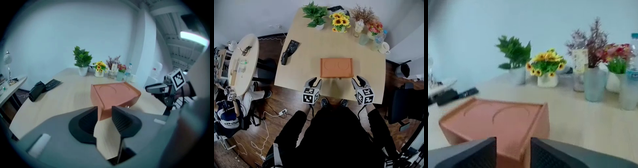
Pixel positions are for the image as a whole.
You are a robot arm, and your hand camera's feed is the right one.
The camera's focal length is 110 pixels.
Q: Which has the larger distance to the camera, the spot at pixel (586, 106) or the box at (494, 118)?
A: The spot at pixel (586, 106).
Q: How far does the camera sit from the spot at pixel (455, 8)?
A: 50.7 inches.
Q: What distance separates the spot at pixel (431, 33) from the camera?
A: 79.4 inches.
Q: What's the depth of the spot at pixel (540, 69) in this frame?
A: 19.0 inches.
Q: I need to know which of the spot at pixel (490, 122) and the spot at pixel (606, 31) is farther from the camera.
A: The spot at pixel (606, 31).
Q: So how far away from us is the spot at pixel (439, 19) in this picture?
A: 64.2 inches.
Q: Distance from the spot at pixel (586, 106) to the box at (494, 118)?
A: 11.6 inches.
